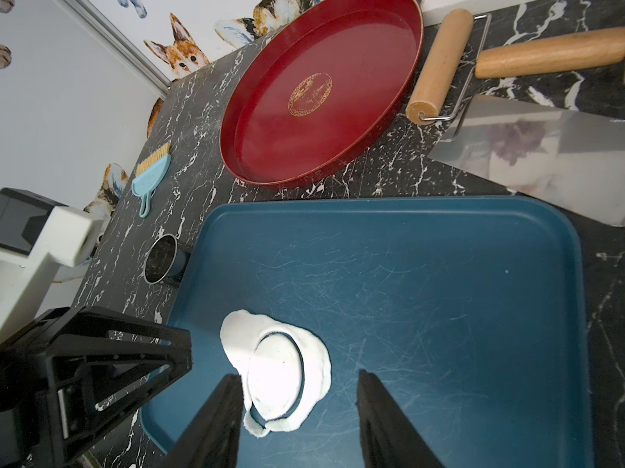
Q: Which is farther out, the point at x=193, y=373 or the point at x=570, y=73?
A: The point at x=193, y=373.
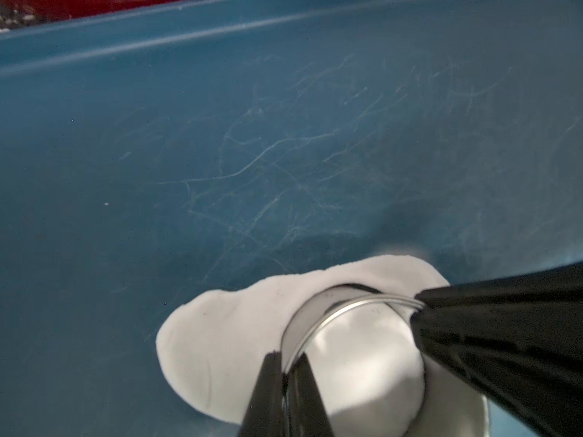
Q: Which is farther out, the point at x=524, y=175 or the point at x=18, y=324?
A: The point at x=524, y=175.
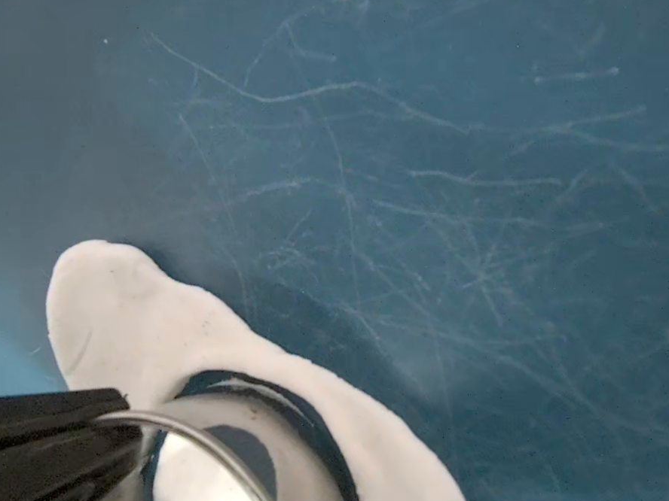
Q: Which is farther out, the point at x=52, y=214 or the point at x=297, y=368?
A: The point at x=52, y=214.
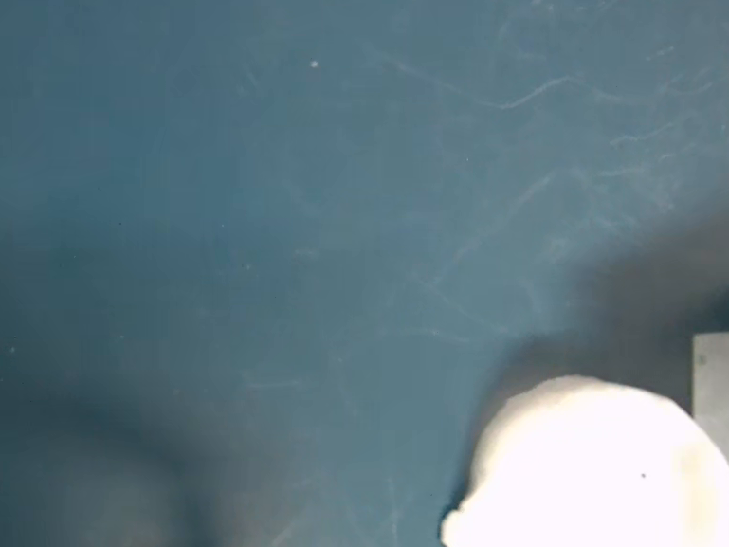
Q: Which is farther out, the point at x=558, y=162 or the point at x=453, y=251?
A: The point at x=558, y=162.
